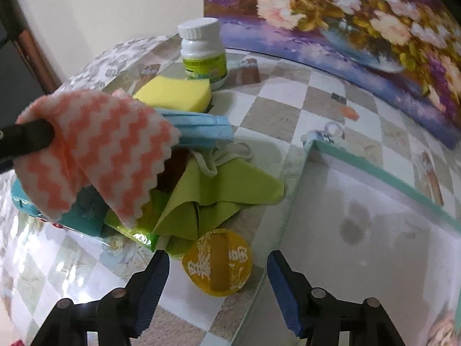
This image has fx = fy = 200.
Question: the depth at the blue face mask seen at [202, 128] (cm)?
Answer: 14.7 cm from the camera.

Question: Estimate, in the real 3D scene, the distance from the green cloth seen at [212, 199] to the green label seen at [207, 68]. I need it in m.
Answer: It comes to 0.178 m.

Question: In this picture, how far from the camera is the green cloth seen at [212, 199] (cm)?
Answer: The green cloth seen at [212, 199] sits about 17.0 cm away.

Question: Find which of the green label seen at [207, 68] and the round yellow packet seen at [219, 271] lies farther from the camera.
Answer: That would be the green label.

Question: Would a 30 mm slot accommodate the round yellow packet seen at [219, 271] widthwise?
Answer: no

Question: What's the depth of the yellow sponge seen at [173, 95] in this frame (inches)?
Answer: Roughly 8.5 in from the viewpoint.

